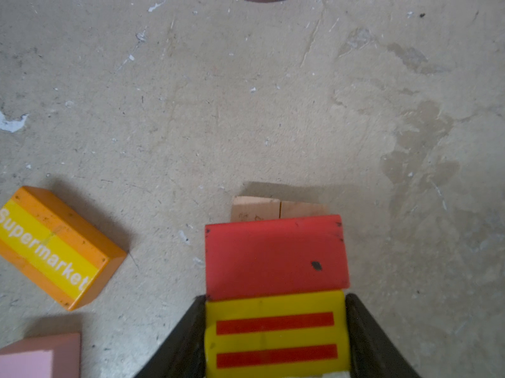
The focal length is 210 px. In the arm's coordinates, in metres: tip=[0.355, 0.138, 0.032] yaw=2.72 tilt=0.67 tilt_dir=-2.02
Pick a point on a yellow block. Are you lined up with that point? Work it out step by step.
Yellow block: at (274, 337)
Going straight down, the gripper lands at: (271, 309)
Error right in the picture ≈ 0.002 m
Error up in the picture ≈ -0.006 m
Picture right, in the arm's axes = (cos(yaw), sin(yaw)) = (cos(2.72), sin(2.72)) = (-0.912, 0.409)
Picture up, in the arm's axes = (-sin(yaw), cos(yaw)) = (-0.409, -0.912)
Move = error right × picture right + error up × picture up = 0.002 × (-0.912, 0.409) + (-0.006) × (-0.409, -0.912) = (0.001, 0.006) m
New position = tip + move = (0.355, 0.138) + (0.001, 0.006) = (0.356, 0.144) m
Length of the move = √(0.001² + 0.006²) = 0.006 m
Lined up (within 0.02 m)? 0.006 < 0.02, so yes
